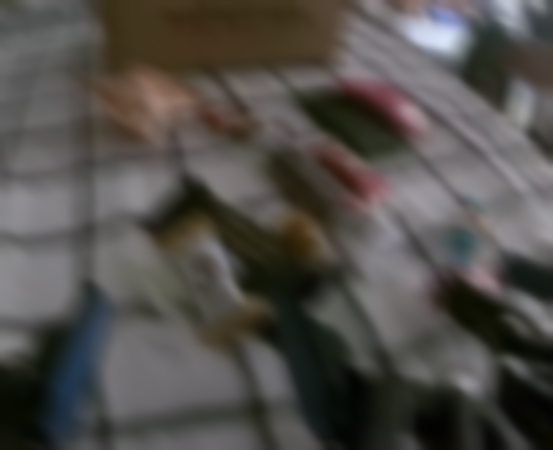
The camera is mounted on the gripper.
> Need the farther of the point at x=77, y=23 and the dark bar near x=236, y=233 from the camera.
the point at x=77, y=23
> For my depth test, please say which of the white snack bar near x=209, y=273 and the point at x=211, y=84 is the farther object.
the point at x=211, y=84
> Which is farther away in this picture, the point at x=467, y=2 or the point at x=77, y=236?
the point at x=467, y=2
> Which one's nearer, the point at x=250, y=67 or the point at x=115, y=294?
the point at x=115, y=294
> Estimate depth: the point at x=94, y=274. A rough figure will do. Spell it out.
sixteen centimetres
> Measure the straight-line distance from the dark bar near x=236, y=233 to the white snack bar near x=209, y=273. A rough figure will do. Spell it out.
three centimetres
